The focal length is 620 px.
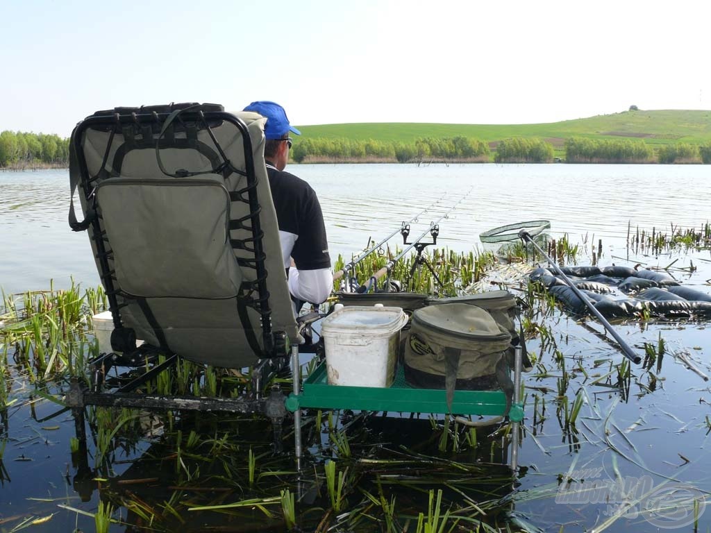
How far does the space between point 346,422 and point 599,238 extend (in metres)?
12.6

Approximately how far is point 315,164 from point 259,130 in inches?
2953

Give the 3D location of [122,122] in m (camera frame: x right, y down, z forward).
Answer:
(-1.10, -0.68, 2.89)

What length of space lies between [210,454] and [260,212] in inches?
58.4

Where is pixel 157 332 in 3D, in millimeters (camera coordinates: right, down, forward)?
(-1117, 373, 3465)

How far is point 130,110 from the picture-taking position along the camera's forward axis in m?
2.93

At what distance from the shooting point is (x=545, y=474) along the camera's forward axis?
333 centimetres

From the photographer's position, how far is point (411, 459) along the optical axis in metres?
3.46

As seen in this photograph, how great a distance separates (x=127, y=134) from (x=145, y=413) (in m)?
1.99

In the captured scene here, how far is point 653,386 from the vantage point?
4.71 metres

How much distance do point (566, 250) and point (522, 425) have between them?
8.47 meters

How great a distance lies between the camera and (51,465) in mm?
3404

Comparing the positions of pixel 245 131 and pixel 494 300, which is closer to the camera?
pixel 245 131

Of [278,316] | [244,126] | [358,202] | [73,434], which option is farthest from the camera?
[358,202]

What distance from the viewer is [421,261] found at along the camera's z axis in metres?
6.70

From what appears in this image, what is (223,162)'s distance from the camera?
9.37 feet

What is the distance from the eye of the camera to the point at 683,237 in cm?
1334

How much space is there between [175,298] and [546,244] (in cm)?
948

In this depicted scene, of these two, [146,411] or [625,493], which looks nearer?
[625,493]

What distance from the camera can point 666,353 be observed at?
5.57m

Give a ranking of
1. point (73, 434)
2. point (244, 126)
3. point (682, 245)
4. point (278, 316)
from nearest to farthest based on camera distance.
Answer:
1. point (244, 126)
2. point (278, 316)
3. point (73, 434)
4. point (682, 245)

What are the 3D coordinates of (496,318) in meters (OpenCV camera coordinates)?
(0.81, 0.30, 3.51)
